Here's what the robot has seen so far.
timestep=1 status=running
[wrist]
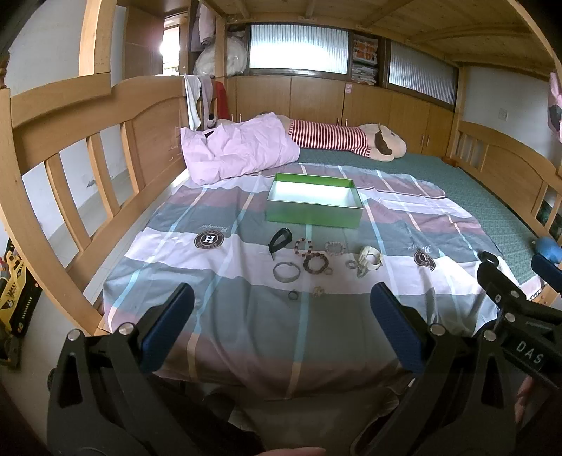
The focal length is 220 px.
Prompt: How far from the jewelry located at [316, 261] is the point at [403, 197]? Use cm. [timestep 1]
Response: 56.4 cm

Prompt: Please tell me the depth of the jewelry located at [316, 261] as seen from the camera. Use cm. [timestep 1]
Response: 50.7 cm

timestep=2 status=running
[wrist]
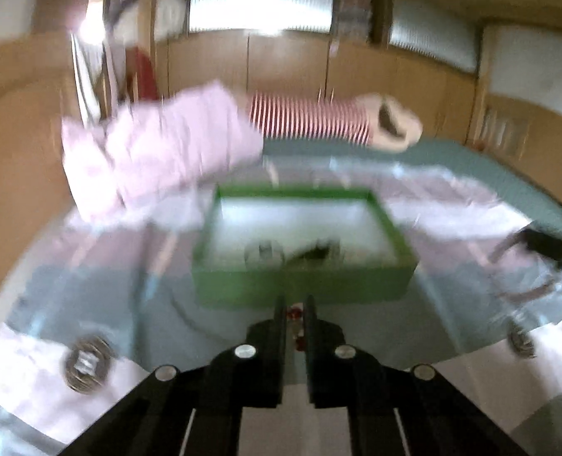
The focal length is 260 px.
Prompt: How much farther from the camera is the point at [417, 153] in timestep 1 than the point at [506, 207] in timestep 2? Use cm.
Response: 92.2 cm

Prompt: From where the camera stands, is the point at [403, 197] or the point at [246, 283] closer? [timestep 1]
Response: The point at [246, 283]

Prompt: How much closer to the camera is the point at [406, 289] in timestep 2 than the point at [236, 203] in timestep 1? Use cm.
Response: 39.1 cm

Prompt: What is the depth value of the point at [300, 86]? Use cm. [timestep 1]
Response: 128.8 cm

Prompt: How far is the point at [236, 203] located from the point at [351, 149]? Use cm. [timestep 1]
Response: 91.4 cm

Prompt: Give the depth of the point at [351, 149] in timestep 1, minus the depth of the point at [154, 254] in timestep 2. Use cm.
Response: 87.9 cm

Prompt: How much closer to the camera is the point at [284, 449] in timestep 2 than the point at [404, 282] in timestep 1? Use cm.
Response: 27.9 cm

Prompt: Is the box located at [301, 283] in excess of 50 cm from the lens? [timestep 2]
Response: No

